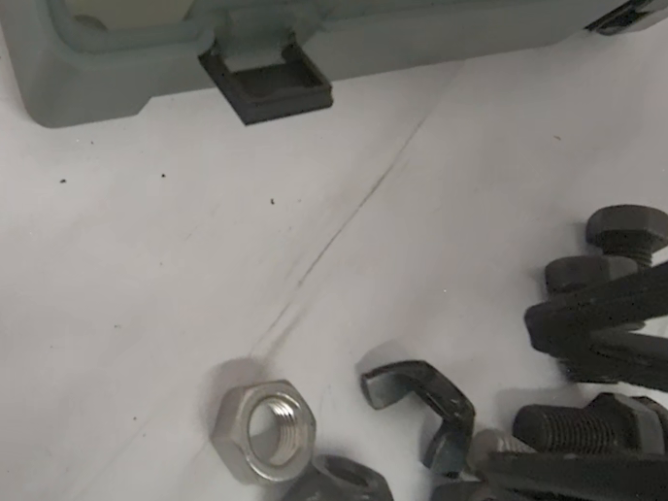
The surface at x=334, y=374 and the surface at x=153, y=37: which of them is farther from the lens?
(1) the surface at x=334, y=374 (2) the surface at x=153, y=37
-> (1)
What's the range from the camera to the surface at x=48, y=42?
(1) 180 millimetres (2) 123 millimetres (3) 264 millimetres
-> (2)
Check whether the distance from the camera to the surface at x=523, y=92 is below 200 millimetres.
(1) Yes (2) No
-> (2)
How far is it from the surface at x=405, y=378 over to the surface at x=523, y=92?
(1) 218 millimetres (2) 135 millimetres
-> (2)
